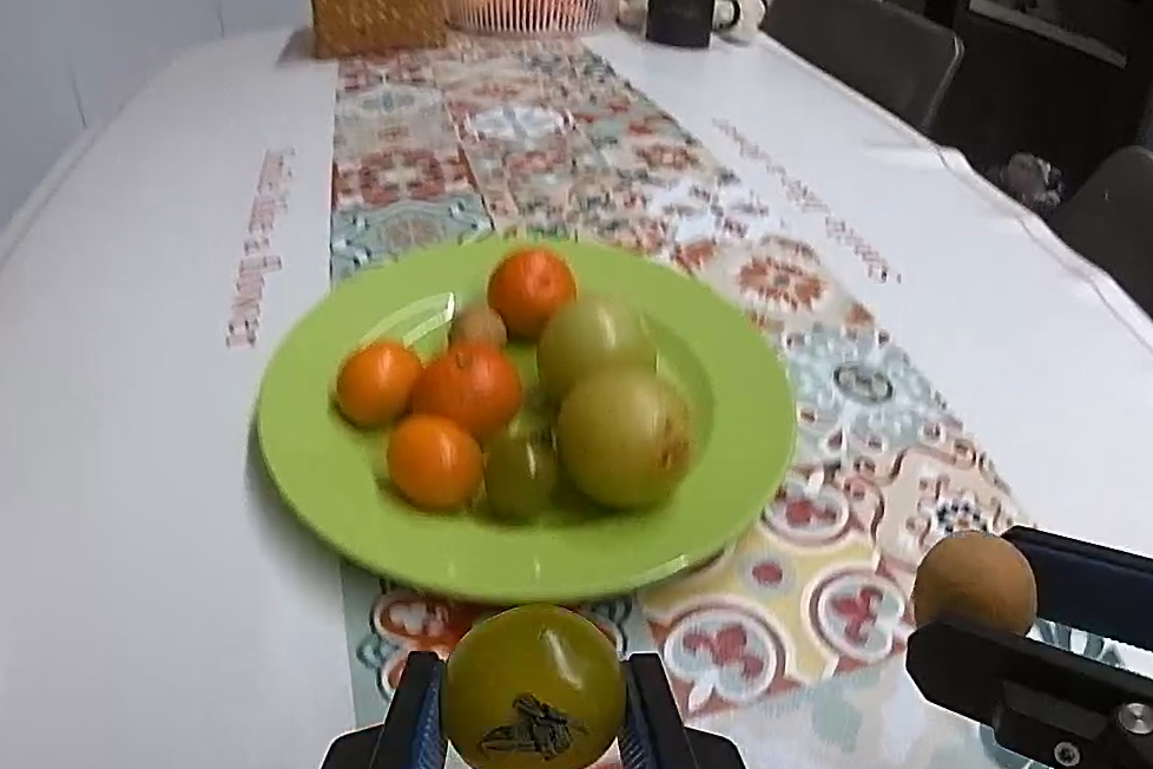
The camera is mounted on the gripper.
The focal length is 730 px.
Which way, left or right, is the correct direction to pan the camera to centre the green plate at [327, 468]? left
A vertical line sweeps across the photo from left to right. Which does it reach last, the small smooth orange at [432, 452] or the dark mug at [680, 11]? the dark mug
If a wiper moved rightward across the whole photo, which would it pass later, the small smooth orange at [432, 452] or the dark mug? the dark mug
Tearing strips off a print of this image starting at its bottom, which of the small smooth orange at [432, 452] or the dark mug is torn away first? the small smooth orange
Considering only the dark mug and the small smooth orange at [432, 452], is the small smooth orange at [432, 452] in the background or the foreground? the foreground
